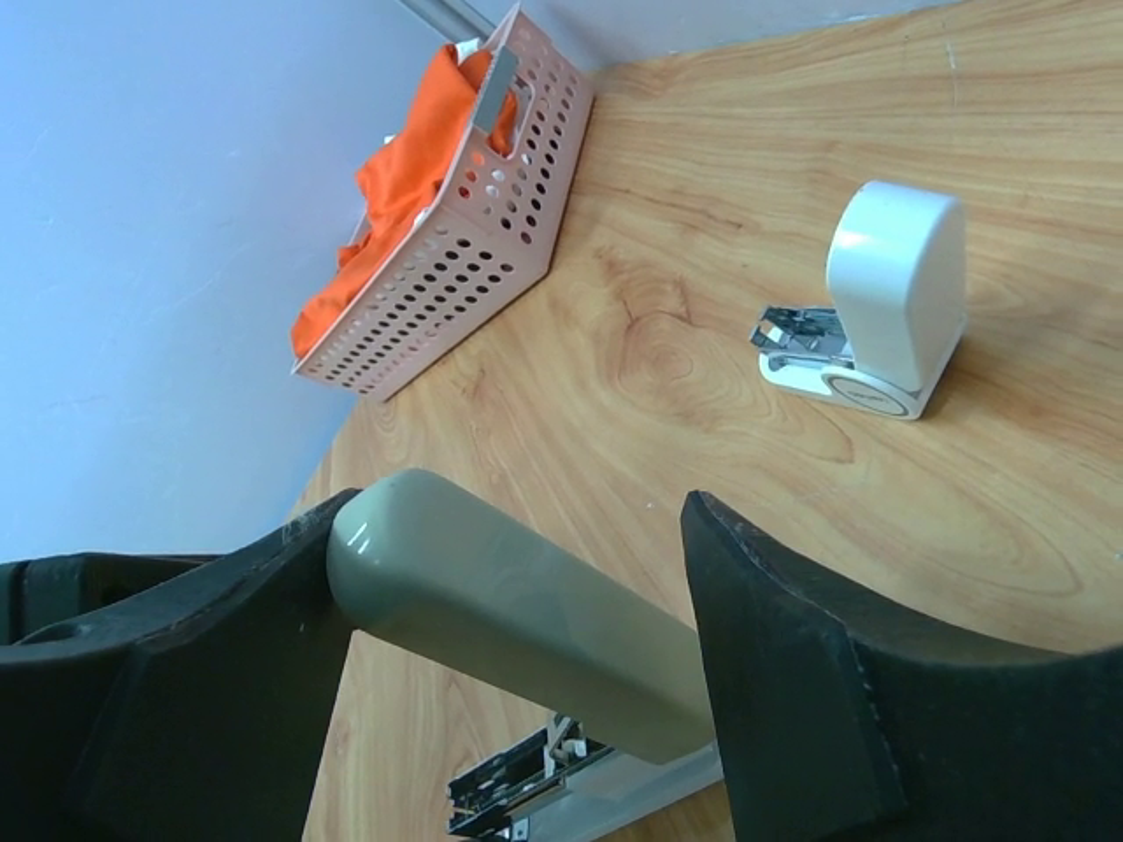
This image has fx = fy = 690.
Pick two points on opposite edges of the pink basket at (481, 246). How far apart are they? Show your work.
Physical size ≈ 31.0 cm
Opposite edges: (375, 395), (571, 65)
Size in pixels = sqrt((571 - 375)^2 + (395 - 65)^2) = 384 px
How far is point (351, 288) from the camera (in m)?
0.486
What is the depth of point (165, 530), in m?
0.761
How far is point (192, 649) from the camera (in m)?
0.075
